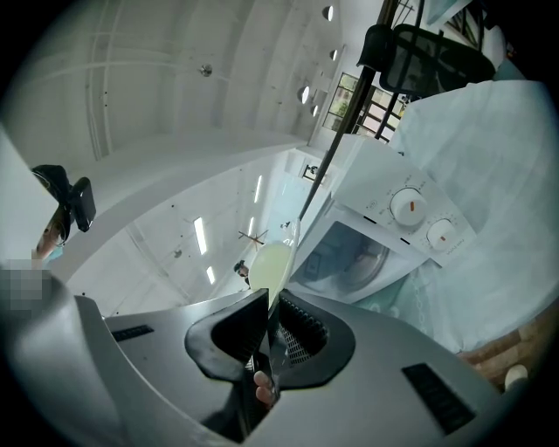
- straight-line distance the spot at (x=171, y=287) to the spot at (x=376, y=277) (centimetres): 480.8
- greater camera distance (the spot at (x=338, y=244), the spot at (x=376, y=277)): spot at (x=338, y=244)
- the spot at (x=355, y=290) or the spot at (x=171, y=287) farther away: spot at (x=171, y=287)
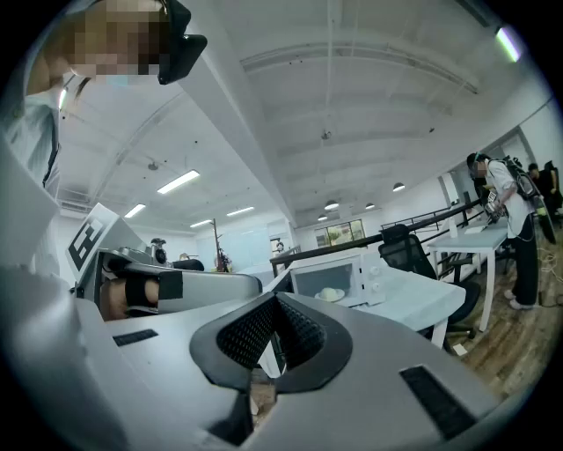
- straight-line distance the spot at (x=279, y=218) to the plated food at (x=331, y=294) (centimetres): 547.6
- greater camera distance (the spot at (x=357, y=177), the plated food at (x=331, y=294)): spot at (x=357, y=177)
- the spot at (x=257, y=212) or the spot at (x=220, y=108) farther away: spot at (x=257, y=212)
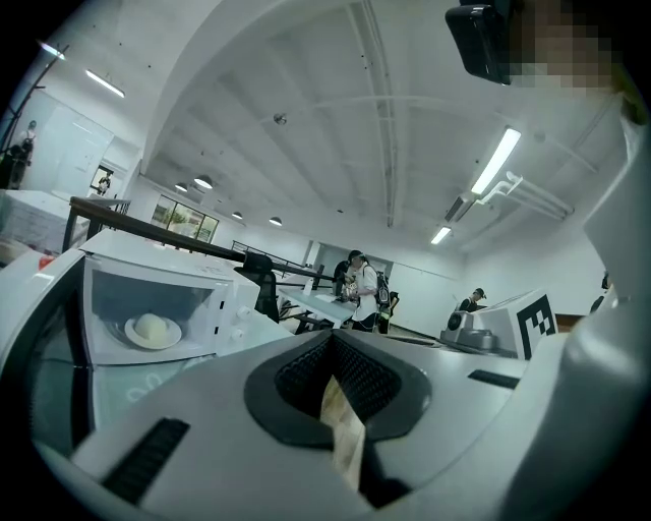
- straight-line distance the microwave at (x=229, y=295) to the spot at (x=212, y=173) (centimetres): 600.1
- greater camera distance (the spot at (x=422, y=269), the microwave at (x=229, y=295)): spot at (x=422, y=269)
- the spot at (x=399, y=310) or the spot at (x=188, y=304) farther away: spot at (x=399, y=310)
